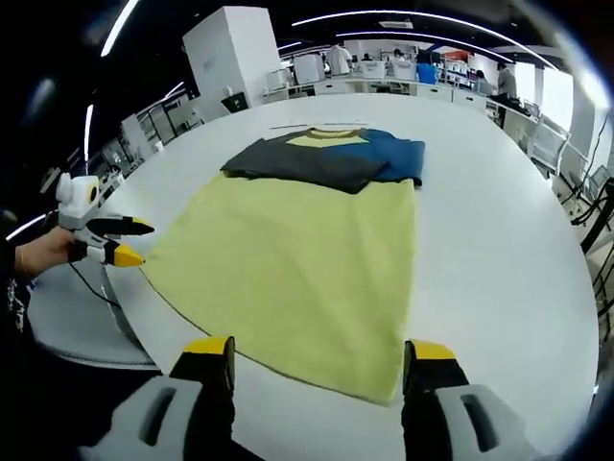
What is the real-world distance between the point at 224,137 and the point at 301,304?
70.5 centimetres

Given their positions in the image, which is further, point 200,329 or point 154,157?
point 154,157

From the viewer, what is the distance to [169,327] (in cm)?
15.5

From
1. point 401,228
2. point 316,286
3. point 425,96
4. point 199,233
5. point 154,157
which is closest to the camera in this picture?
point 316,286

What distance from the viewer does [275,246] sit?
19.9 centimetres

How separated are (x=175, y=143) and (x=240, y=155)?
1212 millimetres

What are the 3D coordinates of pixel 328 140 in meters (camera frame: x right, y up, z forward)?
(0.024, 0.206, 0.355)

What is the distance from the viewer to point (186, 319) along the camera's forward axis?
15.9cm

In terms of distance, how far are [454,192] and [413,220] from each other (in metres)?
0.088

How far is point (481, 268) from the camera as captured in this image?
0.138 m

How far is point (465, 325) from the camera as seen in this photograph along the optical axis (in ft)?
0.371

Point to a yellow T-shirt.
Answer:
(298, 279)

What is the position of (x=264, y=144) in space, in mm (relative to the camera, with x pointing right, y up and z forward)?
(-116, 230, 404)

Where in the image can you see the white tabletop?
(499, 250)

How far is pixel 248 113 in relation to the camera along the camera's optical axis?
0.878 metres

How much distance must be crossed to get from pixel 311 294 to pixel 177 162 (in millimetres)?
732

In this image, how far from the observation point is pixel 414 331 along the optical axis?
122 millimetres

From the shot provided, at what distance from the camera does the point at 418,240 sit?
0.563 feet

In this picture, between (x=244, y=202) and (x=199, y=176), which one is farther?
(x=199, y=176)
